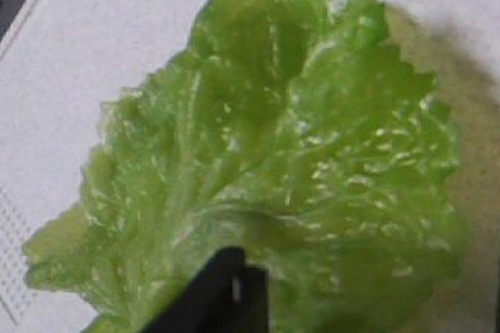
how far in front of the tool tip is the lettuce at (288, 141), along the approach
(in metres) 0.050 m.
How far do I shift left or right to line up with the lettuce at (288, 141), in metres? Roughly 0.020 m left.
